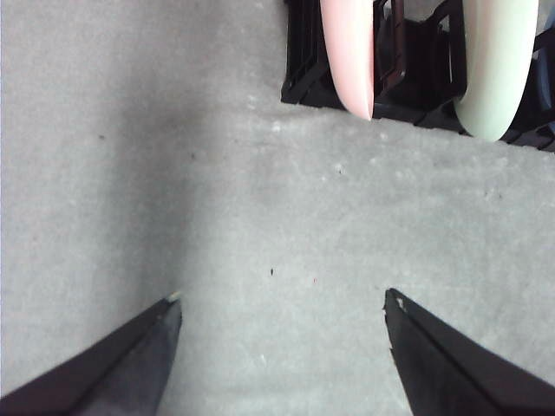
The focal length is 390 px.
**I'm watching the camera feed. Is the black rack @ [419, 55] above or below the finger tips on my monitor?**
Above

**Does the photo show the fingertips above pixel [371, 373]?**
Yes

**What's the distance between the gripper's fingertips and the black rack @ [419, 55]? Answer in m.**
Approximately 0.396 m

